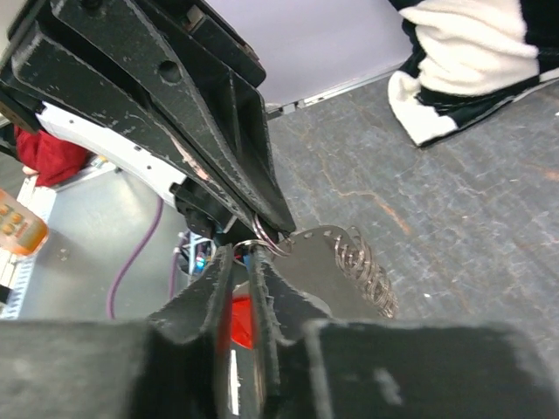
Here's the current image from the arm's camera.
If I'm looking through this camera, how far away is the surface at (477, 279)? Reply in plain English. From the viewpoint of this photo, the surface at (477, 279) is 413 millimeters away.
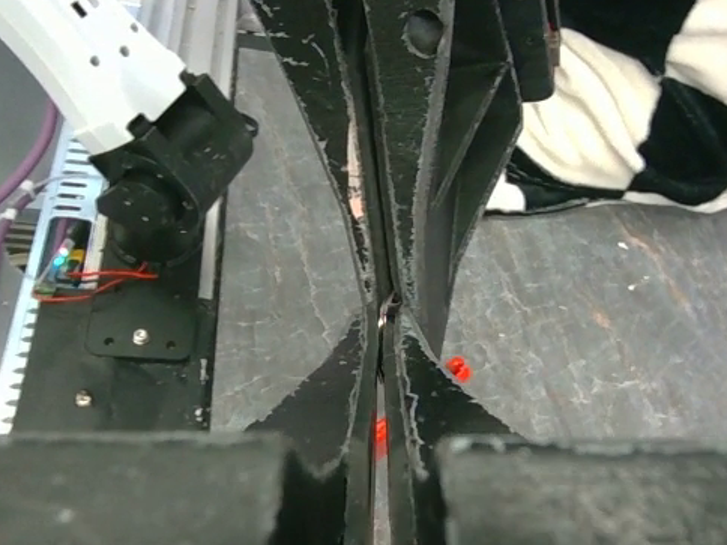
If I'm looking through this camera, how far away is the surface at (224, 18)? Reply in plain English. From the viewpoint of this photo, the surface at (224, 18) is 633 millimeters away.
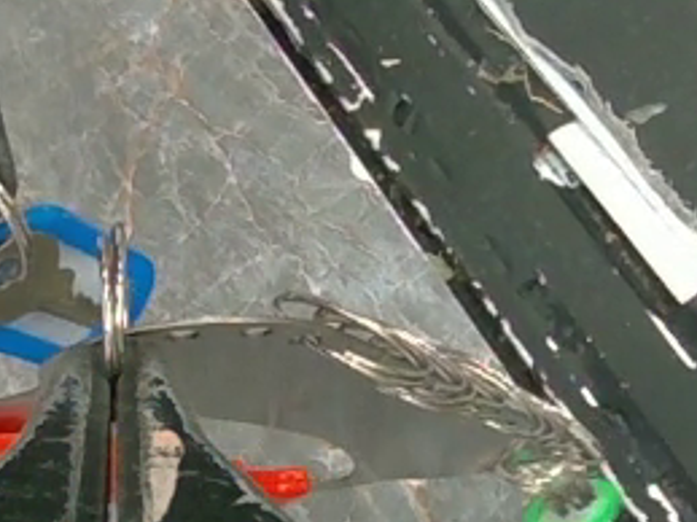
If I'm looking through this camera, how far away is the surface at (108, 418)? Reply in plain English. From the viewpoint of this photo, the surface at (108, 418) is 120 millimeters away.
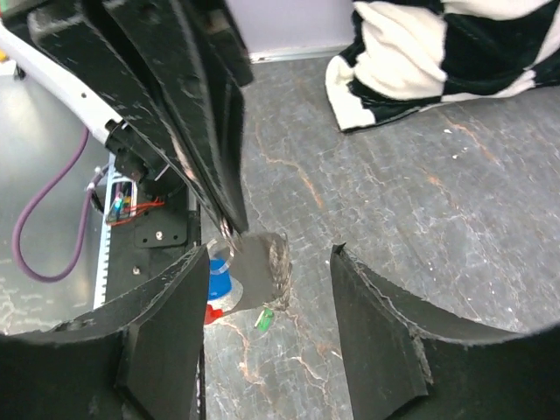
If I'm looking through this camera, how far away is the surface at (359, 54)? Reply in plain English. From the viewpoint of this photo, the surface at (359, 54) is 585 millimeters away.
